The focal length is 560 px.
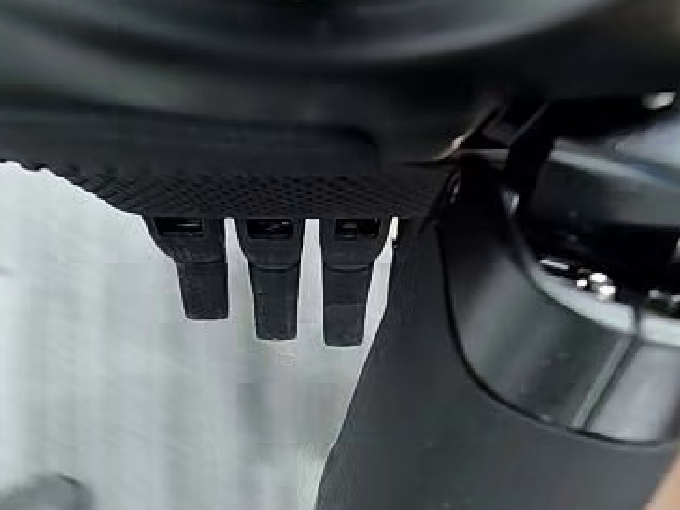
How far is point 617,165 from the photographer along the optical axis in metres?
0.058

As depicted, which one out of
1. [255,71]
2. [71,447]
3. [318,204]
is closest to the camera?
[255,71]

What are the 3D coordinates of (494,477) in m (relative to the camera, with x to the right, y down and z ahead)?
(0.018, 0.026, 0.065)

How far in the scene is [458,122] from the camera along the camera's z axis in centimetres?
6.1

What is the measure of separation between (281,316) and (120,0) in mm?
149

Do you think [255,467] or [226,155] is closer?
[226,155]

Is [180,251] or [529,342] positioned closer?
[529,342]

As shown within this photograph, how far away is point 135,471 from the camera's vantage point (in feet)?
1.774

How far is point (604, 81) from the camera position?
0.056m

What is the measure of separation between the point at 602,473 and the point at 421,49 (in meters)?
0.049

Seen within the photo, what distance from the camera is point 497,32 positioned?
5.1 centimetres

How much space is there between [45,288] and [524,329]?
1.932 ft

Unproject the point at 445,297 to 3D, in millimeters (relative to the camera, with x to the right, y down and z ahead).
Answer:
(12, 5, 65)

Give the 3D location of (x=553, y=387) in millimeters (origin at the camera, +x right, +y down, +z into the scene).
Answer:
(23, 14, 61)

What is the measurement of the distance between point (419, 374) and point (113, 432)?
55.4cm

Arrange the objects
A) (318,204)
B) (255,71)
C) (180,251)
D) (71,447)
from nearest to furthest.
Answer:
(255,71)
(318,204)
(180,251)
(71,447)

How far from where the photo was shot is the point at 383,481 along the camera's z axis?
0.074 meters

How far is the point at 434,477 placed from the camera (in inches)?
2.68

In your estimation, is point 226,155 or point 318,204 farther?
point 318,204

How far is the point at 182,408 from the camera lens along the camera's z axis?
568 millimetres

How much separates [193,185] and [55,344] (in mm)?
539

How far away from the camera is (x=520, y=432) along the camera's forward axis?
0.063 meters

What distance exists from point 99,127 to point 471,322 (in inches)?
1.82
